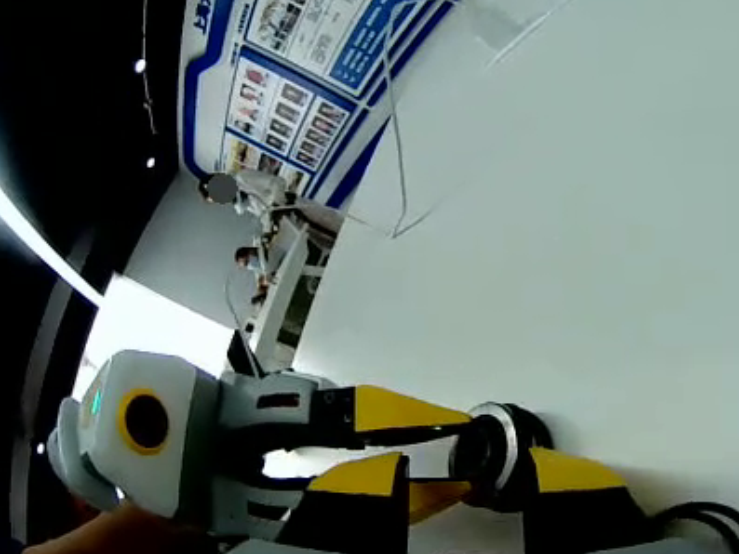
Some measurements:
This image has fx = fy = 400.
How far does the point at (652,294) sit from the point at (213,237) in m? About 4.749 m
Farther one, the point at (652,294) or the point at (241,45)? The point at (241,45)
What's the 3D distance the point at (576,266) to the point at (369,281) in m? About 0.304 m
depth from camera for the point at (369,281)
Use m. About 0.441 m
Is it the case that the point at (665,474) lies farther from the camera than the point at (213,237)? No
